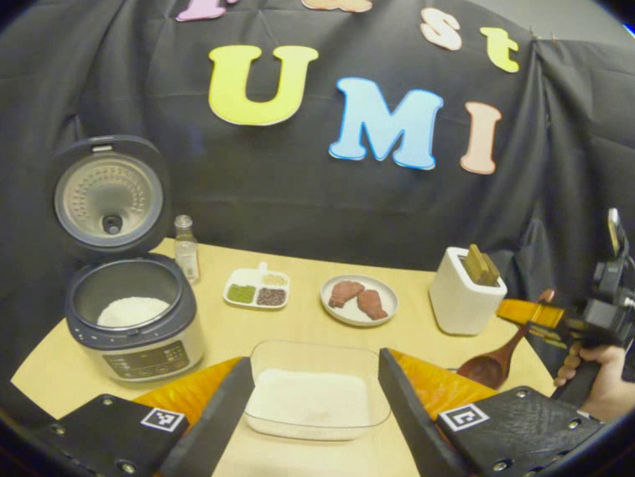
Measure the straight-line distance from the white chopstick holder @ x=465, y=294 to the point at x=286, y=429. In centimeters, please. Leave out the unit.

46.3

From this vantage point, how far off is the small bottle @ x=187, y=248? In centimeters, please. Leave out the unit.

60.8

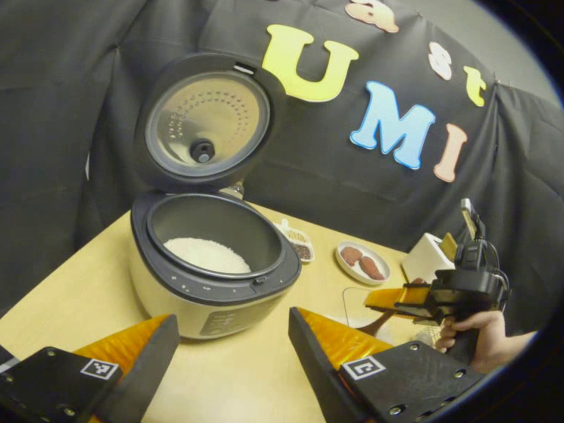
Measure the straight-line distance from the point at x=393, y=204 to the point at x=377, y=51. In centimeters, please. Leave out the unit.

75.1

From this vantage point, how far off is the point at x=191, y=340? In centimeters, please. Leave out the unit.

29.2

